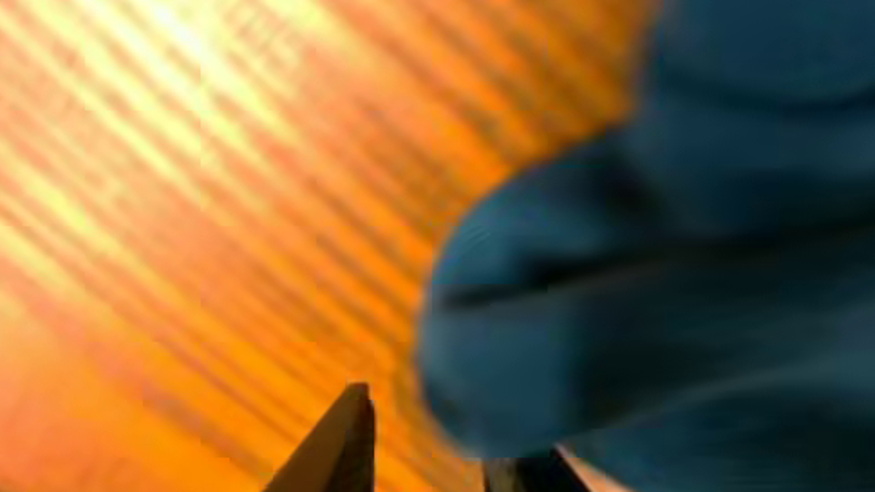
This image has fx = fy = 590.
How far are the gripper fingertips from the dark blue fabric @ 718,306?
Distance is 4.7 cm.
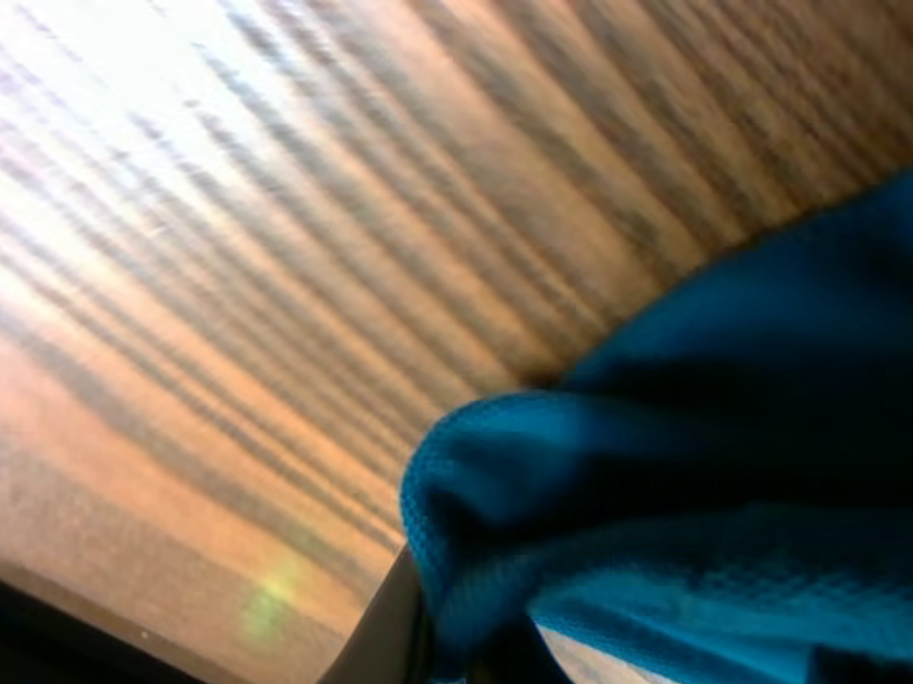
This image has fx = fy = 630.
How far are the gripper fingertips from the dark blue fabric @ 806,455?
Distance is 5.3 cm.
